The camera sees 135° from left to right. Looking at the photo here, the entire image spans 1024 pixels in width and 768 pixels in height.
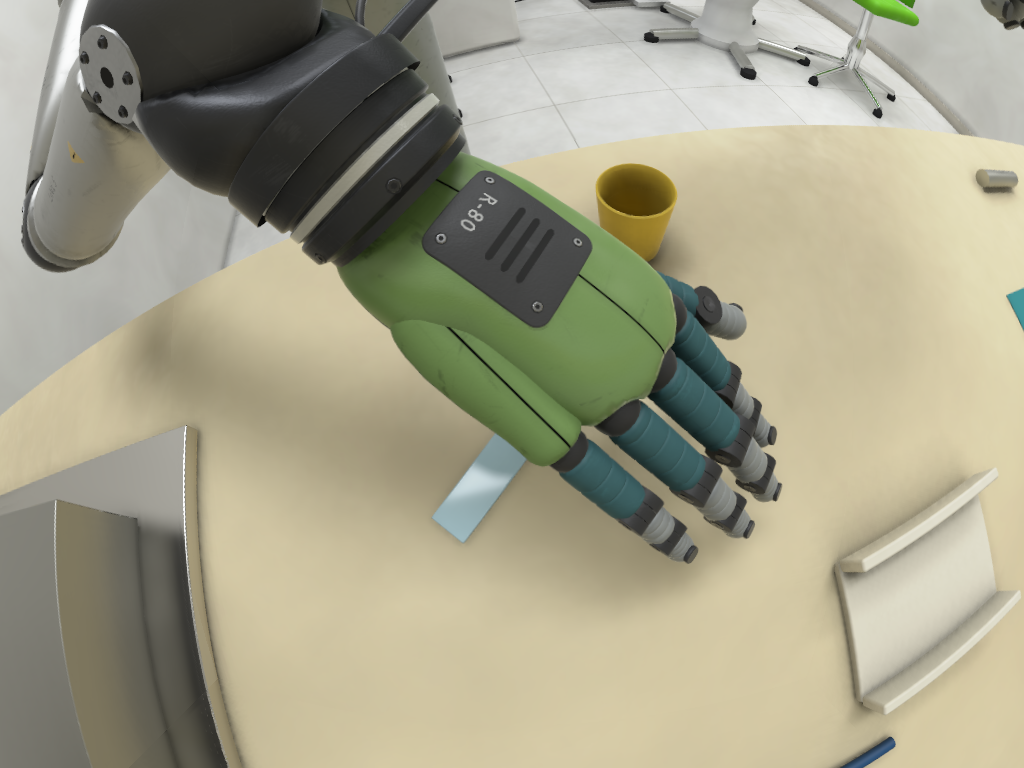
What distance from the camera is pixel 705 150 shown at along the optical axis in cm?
32.5

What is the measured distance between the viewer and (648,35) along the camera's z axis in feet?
6.07

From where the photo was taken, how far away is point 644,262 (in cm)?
13.3

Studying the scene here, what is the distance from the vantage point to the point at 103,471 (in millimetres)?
281

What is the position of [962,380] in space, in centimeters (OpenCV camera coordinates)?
(36.1, -0.3, 21.4)

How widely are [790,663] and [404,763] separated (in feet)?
0.78

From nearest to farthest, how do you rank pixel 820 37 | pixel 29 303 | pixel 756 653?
pixel 756 653
pixel 29 303
pixel 820 37

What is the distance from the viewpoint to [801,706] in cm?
16.7

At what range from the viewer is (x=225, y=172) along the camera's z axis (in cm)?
7.9

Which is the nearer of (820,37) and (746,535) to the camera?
(746,535)

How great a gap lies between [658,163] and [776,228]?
0.372 feet

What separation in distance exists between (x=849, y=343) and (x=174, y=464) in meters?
0.52

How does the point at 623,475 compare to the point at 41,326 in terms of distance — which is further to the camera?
the point at 41,326

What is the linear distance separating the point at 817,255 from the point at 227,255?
216.6cm

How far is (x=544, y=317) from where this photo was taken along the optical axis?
4.44 inches

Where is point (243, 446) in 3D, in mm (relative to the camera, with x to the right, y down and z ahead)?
(-202, 47, 282)

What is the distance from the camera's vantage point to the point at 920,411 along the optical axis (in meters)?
0.21

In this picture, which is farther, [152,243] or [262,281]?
[152,243]

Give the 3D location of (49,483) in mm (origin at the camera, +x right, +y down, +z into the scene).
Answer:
(-545, 117, 292)

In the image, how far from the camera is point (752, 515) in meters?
0.22

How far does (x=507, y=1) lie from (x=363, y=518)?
2.66 metres

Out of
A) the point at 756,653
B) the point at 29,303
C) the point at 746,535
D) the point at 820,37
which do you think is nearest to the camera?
the point at 746,535

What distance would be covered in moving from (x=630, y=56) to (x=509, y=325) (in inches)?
99.83
